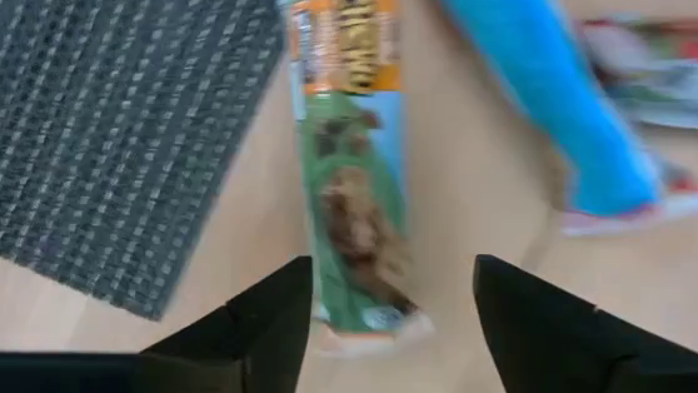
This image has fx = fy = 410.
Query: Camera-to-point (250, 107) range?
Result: 14.5cm
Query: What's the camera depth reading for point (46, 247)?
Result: 14.3cm
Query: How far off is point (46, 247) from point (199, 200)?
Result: 5.7cm
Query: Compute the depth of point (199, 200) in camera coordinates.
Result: 14.6cm
